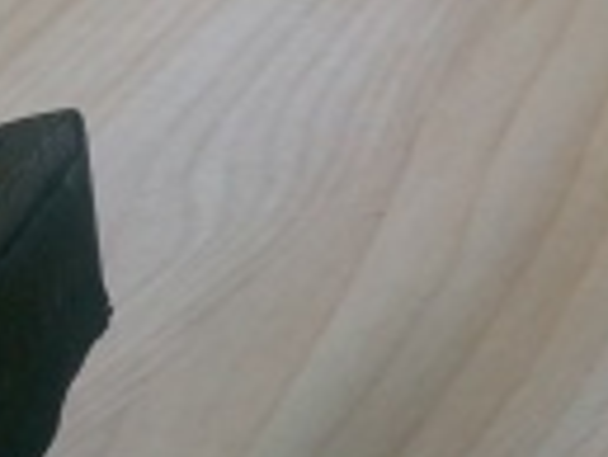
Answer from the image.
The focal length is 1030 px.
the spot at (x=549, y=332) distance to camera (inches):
7.7
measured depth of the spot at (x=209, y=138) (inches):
8.2
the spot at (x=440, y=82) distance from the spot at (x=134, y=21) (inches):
2.6
